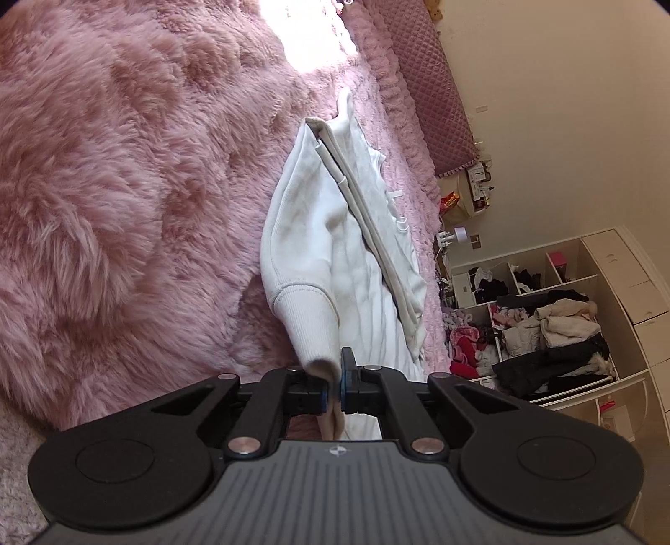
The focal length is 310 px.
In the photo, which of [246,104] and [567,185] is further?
[567,185]

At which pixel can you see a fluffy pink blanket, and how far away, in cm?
(126, 168), 10.6 cm

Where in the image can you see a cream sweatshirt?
(318, 235)

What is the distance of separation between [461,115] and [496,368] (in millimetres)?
1904

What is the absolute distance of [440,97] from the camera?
1.783m

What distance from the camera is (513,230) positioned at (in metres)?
2.680

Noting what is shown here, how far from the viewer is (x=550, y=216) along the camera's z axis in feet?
8.177

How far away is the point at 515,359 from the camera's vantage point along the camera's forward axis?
2100 mm

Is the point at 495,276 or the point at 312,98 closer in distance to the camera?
the point at 312,98

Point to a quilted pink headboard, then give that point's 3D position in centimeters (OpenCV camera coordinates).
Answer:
(436, 97), at (67.6, -123.2, 178.3)

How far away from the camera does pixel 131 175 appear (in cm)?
11.0

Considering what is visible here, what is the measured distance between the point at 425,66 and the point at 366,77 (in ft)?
3.331

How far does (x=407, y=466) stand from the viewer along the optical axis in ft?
0.177

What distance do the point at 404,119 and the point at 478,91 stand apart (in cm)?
93.1

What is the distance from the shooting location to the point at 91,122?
0.276 feet

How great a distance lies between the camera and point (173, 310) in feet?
0.454

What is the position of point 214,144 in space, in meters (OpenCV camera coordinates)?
(-0.072, -0.081, 0.165)

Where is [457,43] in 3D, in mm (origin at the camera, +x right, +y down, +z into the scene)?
(883, -1720, 1680)

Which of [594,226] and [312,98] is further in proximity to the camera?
[594,226]

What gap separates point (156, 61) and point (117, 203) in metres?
0.084
